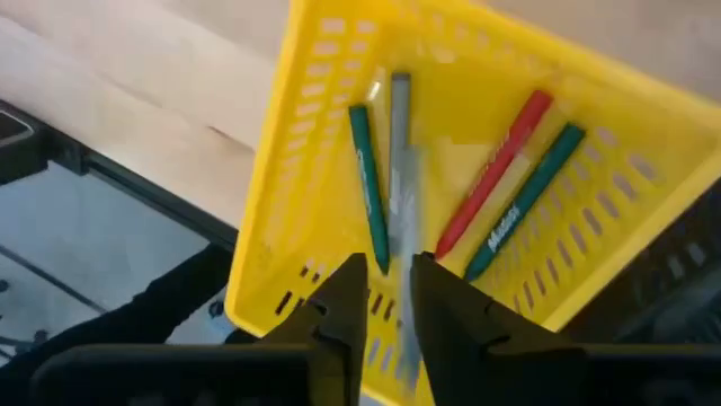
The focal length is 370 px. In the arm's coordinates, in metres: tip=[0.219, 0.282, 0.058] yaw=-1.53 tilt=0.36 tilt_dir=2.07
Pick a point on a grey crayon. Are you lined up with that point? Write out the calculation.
Grey crayon: pixel (407, 170)
Spot straight below the gripper: (429, 176)
Error right in the picture ≈ -0.009 m
Error up in the picture ≈ 0.003 m
Picture right, in the arm's axes = (cos(yaw), sin(yaw)) = (cos(-1.53), sin(-1.53)) = (0.041, -0.999)
Picture up, in the arm's axes = (-sin(yaw), cos(yaw)) = (0.999, 0.041)
Move = error right × picture right + error up × picture up = -0.009 × (0.041, -0.999) + 0.003 × (0.999, 0.041) = (0.003, 0.009) m
Goal = tip + move = (0.219, 0.282) + (0.003, 0.009) = (0.222, 0.291) m
Length of the move = √(0.003² + 0.009²) = 0.009 m
Lined up (within 0.02 m)? 0.009 < 0.02, so yes
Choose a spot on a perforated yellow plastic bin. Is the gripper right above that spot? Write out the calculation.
Perforated yellow plastic bin: pixel (631, 237)
Spot straight below the gripper: (429, 176)
Error right in the picture ≈ 0.062 m
Error up in the picture ≈ 0.015 m (measured in the arm's xy plane; from this camera angle, the point appears below the landing spot)
Picture right, in the arm's axes = (cos(yaw), sin(yaw)) = (cos(-1.53), sin(-1.53)) = (0.041, -0.999)
Picture up, in the arm's axes = (-sin(yaw), cos(yaw)) = (0.999, 0.041)
Move = error right × picture right + error up × picture up = 0.062 × (0.041, -0.999) + 0.015 × (0.999, 0.041) = (0.018, -0.061) m
Goal = tip + move = (0.219, 0.282) + (0.018, -0.061) = (0.237, 0.221) m
Length of the move = √(0.018² + (-0.061)²) = 0.064 m
Lined up (within 0.02 m)? 0.064 ≥ 0.02, so no
